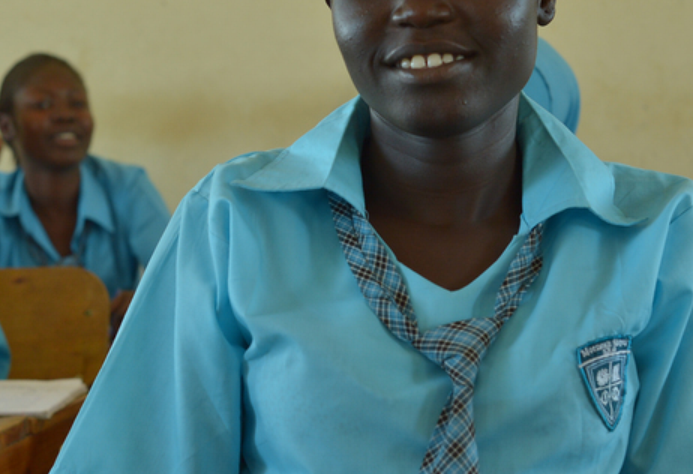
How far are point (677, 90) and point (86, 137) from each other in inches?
64.0

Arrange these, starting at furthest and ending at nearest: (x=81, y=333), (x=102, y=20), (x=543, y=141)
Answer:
(x=102, y=20)
(x=81, y=333)
(x=543, y=141)

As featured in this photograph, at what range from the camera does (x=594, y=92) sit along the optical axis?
9.49 feet

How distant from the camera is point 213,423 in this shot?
929mm

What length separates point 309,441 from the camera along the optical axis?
0.87 meters

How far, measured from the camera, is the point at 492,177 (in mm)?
1061

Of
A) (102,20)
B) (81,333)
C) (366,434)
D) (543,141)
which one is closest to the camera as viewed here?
(366,434)

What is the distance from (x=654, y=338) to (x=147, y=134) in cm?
228

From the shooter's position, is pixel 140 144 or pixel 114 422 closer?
pixel 114 422

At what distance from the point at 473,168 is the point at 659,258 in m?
0.20

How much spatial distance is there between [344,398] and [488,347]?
13 cm

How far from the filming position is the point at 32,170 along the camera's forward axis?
309 cm

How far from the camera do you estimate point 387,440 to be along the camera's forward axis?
2.83ft

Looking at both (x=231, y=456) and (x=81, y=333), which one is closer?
(x=231, y=456)

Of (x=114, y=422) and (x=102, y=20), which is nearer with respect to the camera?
(x=114, y=422)

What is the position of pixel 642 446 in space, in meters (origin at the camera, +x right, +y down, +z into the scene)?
(0.27, 0.19, 0.96)

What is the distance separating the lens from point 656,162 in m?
2.88

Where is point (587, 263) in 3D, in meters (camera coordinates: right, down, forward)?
(0.22, 0.02, 0.96)

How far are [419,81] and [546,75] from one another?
4.46 feet

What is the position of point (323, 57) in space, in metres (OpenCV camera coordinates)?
(-0.07, -0.50, 2.97)

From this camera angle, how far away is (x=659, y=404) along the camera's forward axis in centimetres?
97

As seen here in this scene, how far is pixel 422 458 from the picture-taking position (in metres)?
0.86

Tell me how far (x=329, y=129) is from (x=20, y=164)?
229 cm
